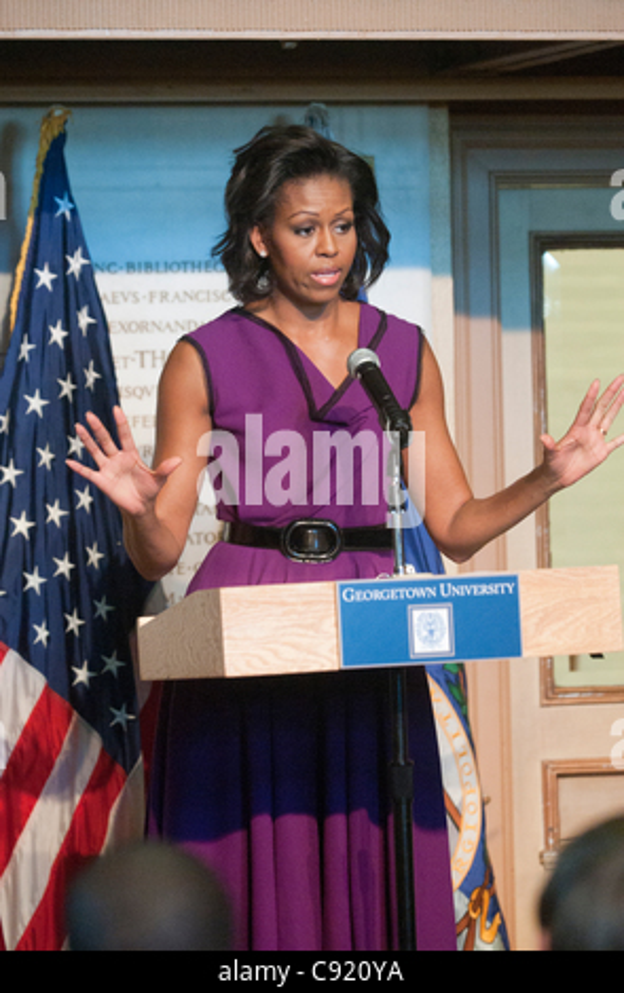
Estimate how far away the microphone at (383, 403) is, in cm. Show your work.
Edges: (354, 350), (406, 447)
Real size parallel to the image plane ≈ 15.2 cm
Size in pixels = √((406 − 354)² + (447 − 350)²) = 110 px
Focal length ≈ 5320 px
Distance = focal length × real size / size in pixels = 5320 × 15.2 / 110 = 735.1 cm
